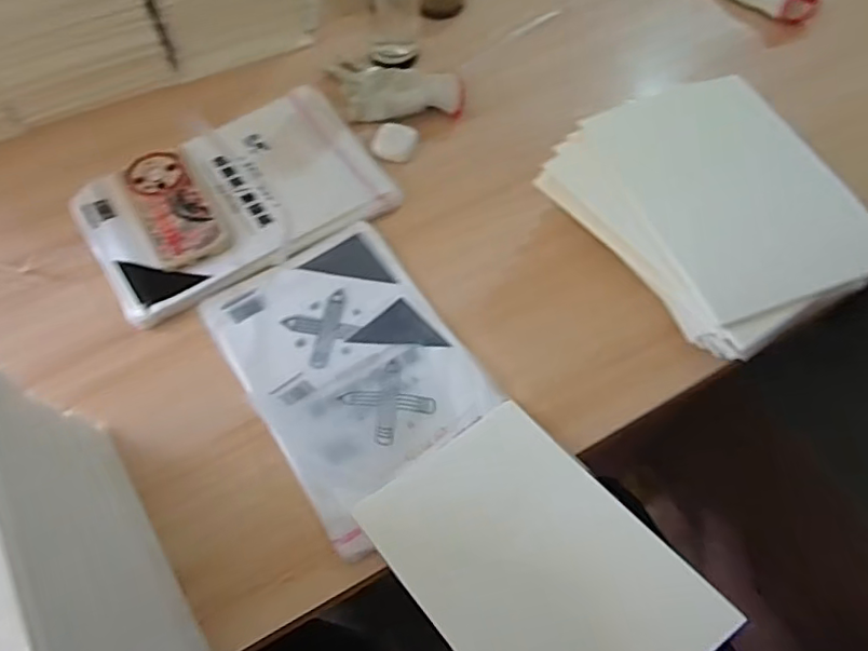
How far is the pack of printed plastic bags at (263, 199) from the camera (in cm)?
73.4
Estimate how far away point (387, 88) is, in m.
0.786
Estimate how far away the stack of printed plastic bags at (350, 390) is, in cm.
63.4
